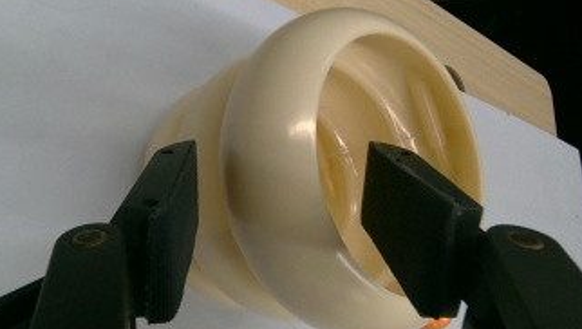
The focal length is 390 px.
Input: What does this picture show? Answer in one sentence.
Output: A black two-fingered gripper is positioned around the wall of a glossy cream-coloured, cup-like object on a white surface.
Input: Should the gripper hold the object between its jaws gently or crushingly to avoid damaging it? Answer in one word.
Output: Gently
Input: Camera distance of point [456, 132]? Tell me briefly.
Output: About 0.147 metres from the camera.
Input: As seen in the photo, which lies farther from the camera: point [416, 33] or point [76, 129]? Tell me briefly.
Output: I'd go with point [416, 33].
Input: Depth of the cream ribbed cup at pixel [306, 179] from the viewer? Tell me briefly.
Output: Maybe 0.085 metres.
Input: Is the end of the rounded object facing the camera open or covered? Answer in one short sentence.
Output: It is open.
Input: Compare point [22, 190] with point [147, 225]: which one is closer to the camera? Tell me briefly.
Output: I'd say point [147, 225].
